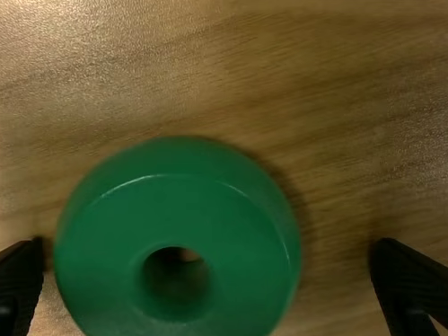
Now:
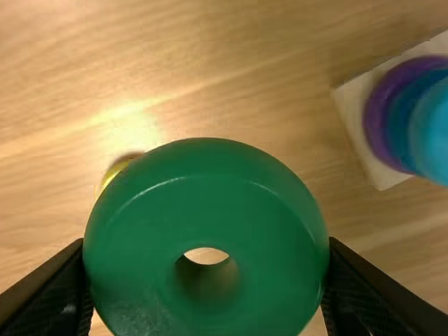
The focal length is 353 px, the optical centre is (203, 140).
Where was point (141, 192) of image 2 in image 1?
moved
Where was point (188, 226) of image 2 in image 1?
moved
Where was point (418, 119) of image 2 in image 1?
out of view
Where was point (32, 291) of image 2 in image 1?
on the gripper
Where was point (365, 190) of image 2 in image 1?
out of view
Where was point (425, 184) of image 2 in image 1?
out of view
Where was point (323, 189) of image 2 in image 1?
out of view
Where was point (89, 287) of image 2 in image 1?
on the gripper
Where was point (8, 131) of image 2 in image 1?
out of view
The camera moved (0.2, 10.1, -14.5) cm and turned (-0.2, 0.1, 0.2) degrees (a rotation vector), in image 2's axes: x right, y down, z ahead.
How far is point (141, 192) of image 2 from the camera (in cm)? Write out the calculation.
Same point in image 1: it moved, so can't triangulate
Depth by eye ≈ 7.2 cm
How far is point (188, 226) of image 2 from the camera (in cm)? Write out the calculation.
Same point in image 1: it moved, so can't triangulate
Depth by eye ≈ 7.3 cm
